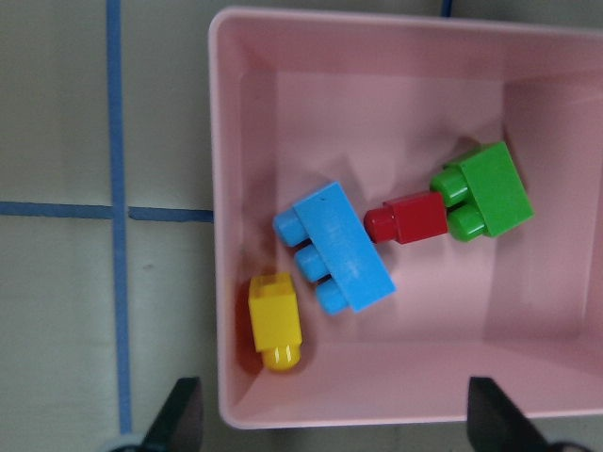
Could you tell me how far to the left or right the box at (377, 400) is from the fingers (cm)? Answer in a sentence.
The left/right displacement of the box at (377, 400) relative to the tool tip is 3.5 centimeters to the right.
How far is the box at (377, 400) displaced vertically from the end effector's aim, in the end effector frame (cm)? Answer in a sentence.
Aligning the fingers with the box at (377, 400), as seen in the wrist camera, takes a vertical move of 7.2 centimeters down.
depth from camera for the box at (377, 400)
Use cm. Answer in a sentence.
The camera's distance to the box at (377, 400) comes out to 29.0 centimeters.
